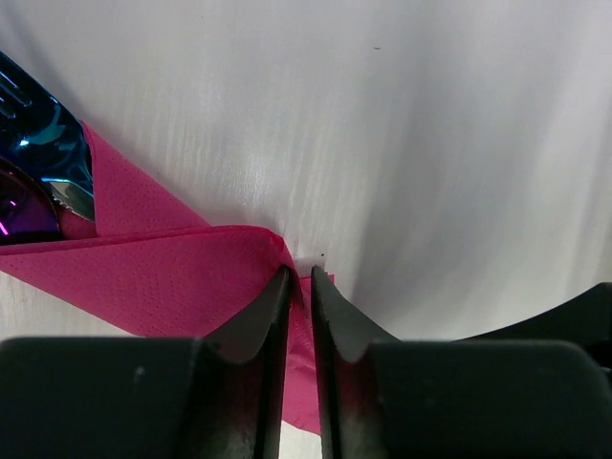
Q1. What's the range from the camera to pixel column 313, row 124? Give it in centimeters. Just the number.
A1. 15.1

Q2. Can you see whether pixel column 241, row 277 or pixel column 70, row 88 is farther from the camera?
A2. pixel column 241, row 277

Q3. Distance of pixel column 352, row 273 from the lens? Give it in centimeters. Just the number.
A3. 18.3

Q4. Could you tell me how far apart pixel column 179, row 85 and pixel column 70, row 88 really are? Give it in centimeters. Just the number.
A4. 3.3

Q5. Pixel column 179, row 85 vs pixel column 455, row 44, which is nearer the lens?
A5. pixel column 179, row 85

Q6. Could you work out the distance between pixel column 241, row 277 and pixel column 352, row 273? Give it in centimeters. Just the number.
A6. 5.8

